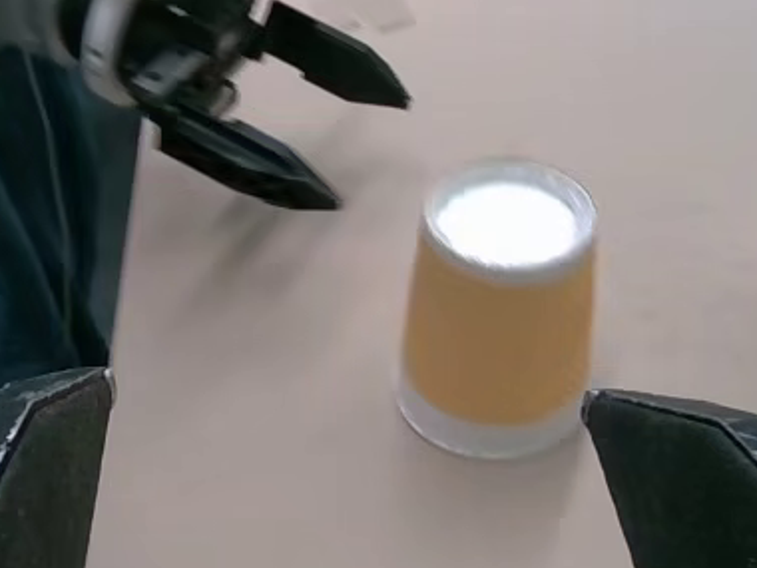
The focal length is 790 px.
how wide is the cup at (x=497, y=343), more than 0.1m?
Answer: No.
